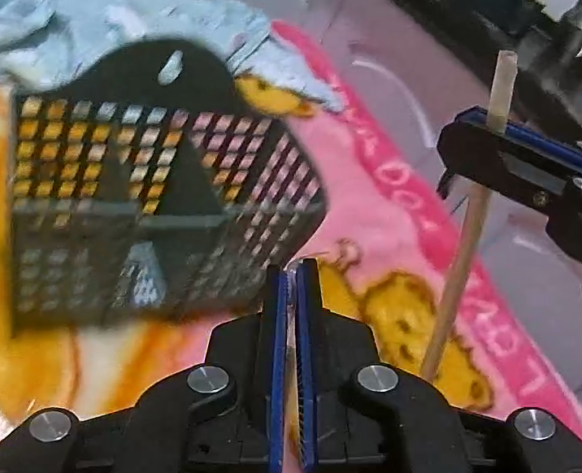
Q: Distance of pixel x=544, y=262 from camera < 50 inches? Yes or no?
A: Yes
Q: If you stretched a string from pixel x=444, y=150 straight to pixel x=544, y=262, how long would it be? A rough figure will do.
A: 19 inches
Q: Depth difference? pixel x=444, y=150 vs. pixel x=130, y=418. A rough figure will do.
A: 3 inches
